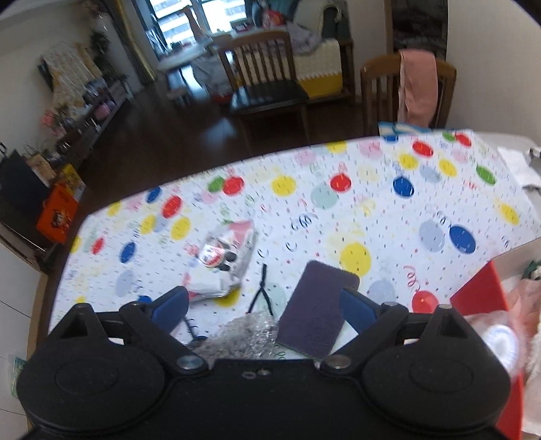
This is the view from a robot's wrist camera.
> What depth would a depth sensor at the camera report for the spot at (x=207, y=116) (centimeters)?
Roughly 213 centimetres.
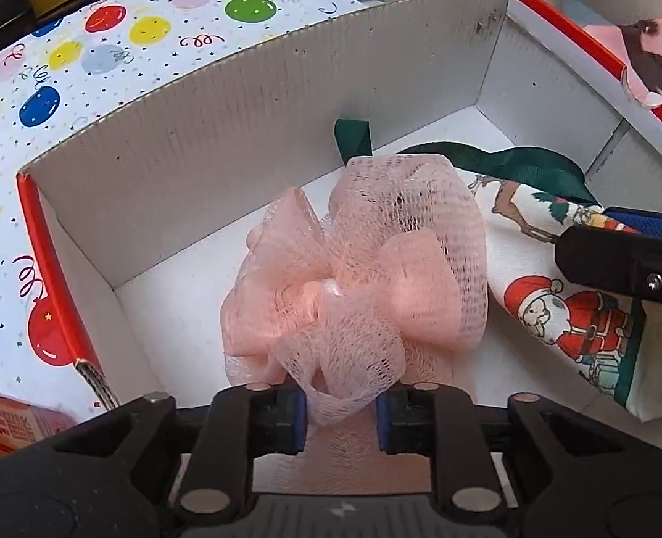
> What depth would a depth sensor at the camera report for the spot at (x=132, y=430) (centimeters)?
Roughly 8 centimetres.
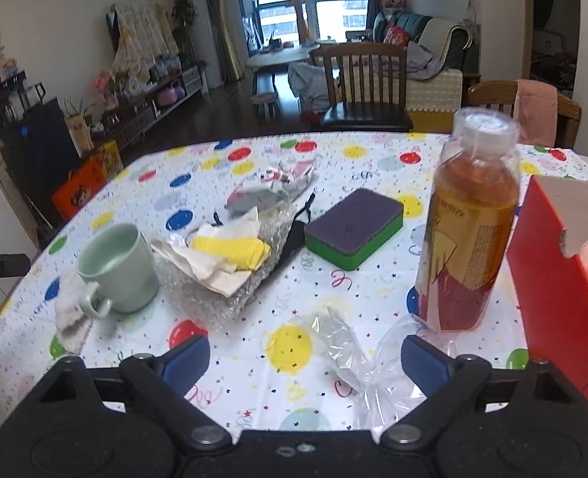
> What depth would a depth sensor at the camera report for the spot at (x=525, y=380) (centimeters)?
Roughly 7 centimetres.
